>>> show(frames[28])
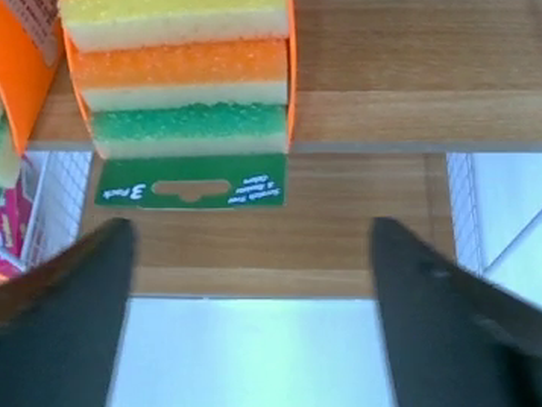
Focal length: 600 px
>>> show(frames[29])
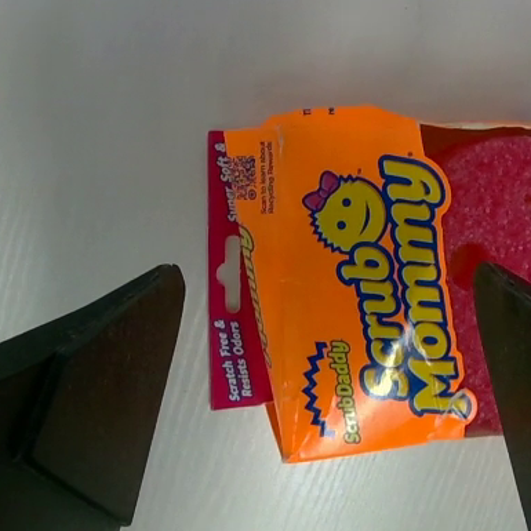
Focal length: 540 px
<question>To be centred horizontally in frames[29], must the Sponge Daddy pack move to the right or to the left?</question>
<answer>left</answer>
